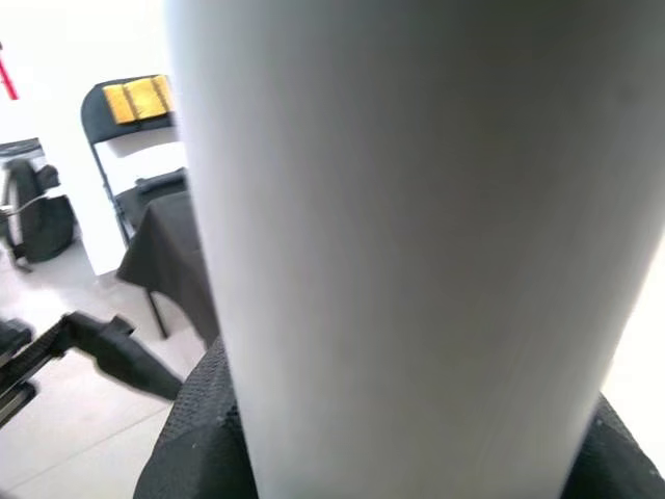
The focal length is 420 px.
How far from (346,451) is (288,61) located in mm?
52

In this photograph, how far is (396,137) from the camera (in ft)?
0.141

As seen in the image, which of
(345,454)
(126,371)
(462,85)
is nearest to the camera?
(462,85)

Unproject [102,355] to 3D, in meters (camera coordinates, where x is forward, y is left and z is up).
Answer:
(0.229, 0.127, -0.060)

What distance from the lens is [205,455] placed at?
6.2 cm

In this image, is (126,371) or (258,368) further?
(126,371)

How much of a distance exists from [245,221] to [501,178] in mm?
30

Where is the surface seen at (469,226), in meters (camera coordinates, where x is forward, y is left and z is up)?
(0.046, -0.015, 0.002)

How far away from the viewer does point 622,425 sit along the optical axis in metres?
0.067

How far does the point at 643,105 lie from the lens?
4.3 centimetres

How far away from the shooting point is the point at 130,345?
0.226 meters

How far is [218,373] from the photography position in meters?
0.071

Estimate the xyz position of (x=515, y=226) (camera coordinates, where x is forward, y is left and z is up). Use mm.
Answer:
(46, -20, 2)

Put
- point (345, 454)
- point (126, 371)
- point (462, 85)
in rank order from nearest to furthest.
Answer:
point (462, 85)
point (345, 454)
point (126, 371)

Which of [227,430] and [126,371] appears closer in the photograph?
[227,430]

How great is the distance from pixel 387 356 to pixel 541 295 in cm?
2.0

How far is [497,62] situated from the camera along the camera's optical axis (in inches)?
1.59

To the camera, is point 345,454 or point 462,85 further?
point 345,454

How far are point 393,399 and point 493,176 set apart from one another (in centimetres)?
3.1

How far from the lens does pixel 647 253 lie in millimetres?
53

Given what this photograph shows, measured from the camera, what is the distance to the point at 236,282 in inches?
2.22

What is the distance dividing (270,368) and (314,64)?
40mm
